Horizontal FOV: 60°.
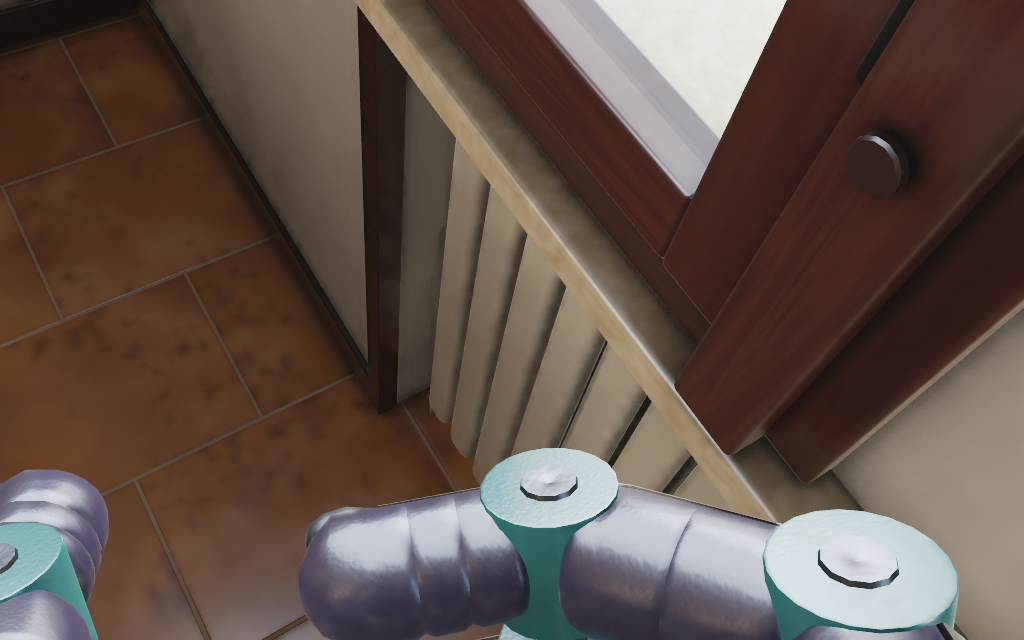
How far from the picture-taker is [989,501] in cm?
39.4

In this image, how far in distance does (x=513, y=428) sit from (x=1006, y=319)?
73.2 centimetres

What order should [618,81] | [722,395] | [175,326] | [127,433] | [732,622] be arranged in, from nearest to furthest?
[732,622], [722,395], [618,81], [127,433], [175,326]

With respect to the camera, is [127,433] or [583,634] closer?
[583,634]

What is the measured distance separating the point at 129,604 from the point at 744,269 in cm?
110.2

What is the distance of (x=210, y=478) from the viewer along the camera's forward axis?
4.364 ft

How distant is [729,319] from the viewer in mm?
417

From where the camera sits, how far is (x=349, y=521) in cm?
8.4

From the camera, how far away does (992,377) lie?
0.364 meters

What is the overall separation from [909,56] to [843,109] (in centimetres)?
6.0

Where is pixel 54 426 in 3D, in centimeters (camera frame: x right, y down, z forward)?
(-68.5, 15.9, 134.1)

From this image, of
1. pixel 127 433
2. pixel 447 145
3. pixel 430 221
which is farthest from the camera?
pixel 127 433

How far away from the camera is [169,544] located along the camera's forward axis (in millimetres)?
1275

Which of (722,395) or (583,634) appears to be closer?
(583,634)

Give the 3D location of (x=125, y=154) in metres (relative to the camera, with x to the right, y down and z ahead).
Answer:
(-0.694, -0.297, 1.608)

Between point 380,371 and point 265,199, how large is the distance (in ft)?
1.373

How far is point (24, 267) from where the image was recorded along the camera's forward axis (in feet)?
4.818

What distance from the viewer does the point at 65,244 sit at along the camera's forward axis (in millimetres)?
1500

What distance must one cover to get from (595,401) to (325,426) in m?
0.720

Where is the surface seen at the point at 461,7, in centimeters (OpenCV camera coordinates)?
(-3.2, -19.8, 56.8)

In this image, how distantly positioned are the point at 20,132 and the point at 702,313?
153.1cm

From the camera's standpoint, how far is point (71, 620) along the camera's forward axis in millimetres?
94
